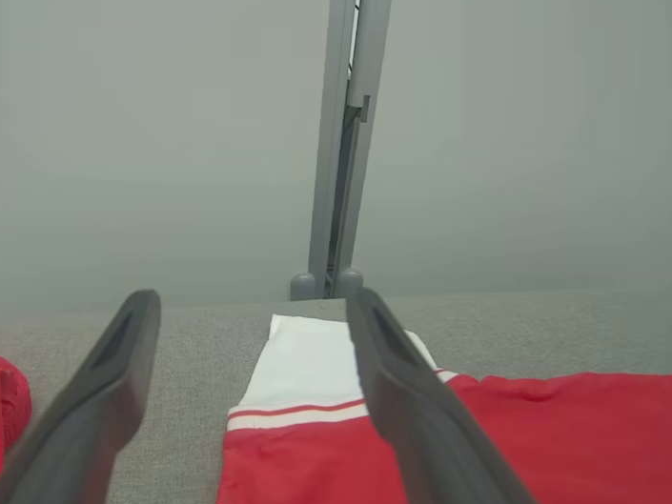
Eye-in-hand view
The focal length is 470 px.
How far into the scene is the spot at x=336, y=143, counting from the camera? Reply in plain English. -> About 0.66m.
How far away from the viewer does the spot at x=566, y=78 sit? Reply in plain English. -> It's 0.69m away.
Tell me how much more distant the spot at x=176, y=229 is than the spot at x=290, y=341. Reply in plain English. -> About 0.29m.
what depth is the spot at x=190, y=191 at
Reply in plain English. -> It's 0.63m away.
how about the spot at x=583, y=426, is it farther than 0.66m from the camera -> No.
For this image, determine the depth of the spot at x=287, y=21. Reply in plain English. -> About 0.57m from the camera.
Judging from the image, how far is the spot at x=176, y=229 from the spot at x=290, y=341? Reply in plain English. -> I'd say 0.36m.
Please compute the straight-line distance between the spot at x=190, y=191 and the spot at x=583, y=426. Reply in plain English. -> About 0.51m.
